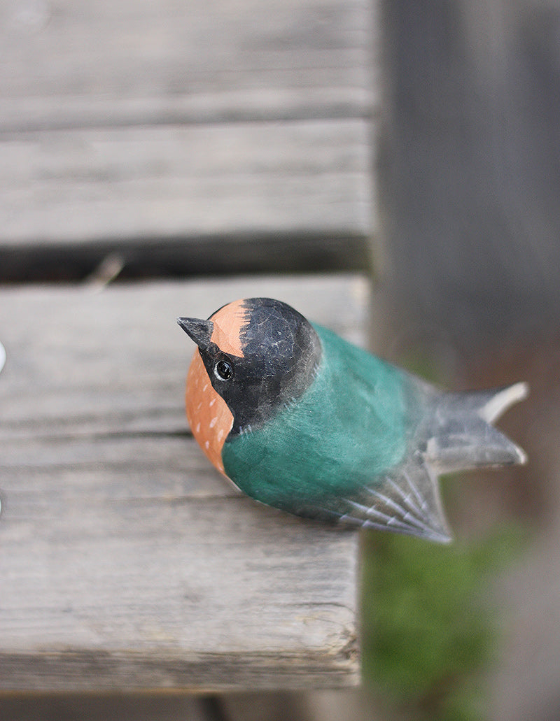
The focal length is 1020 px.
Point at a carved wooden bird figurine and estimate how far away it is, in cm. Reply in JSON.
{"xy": [333, 422], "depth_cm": 27.1}
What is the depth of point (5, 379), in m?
0.324
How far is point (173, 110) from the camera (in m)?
0.359
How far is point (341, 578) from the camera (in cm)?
28.6
